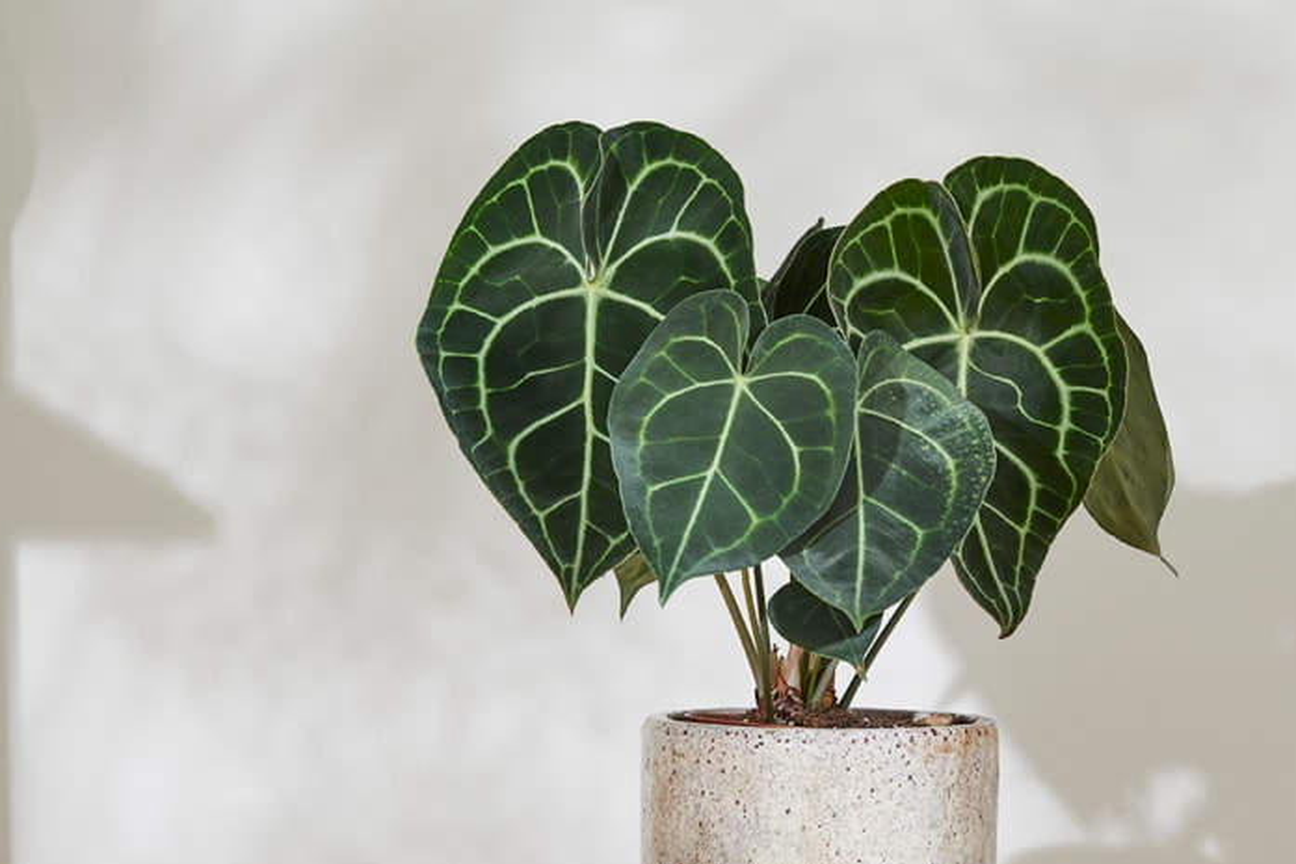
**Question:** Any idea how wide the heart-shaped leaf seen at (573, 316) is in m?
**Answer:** Around 0.13 m across.

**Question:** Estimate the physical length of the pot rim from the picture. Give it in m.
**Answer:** I make the pot rim about 0.15 m.

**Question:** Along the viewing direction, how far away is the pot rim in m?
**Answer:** The camera is 1.32 m from the pot rim.

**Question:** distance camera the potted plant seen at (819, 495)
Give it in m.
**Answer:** 1.14 m.

